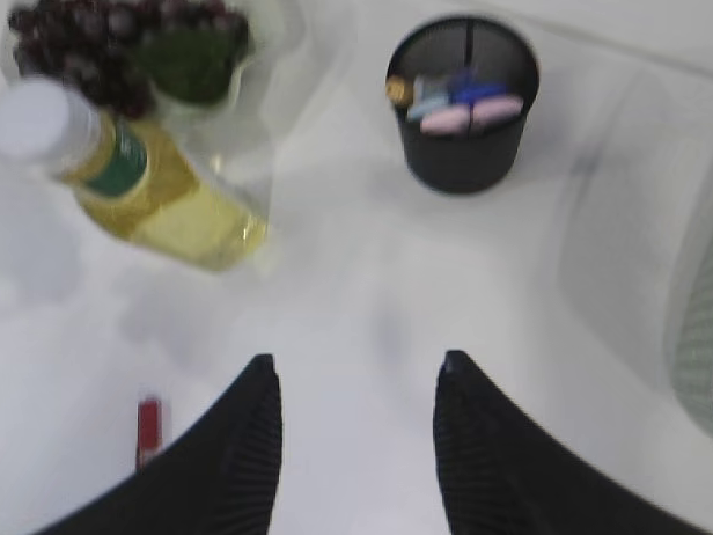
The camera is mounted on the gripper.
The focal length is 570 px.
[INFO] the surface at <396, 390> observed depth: 377 millimetres.
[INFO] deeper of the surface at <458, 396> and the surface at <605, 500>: The surface at <458, 396>.
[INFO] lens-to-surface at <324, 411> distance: 382 millimetres.
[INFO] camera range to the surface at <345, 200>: 413 millimetres.
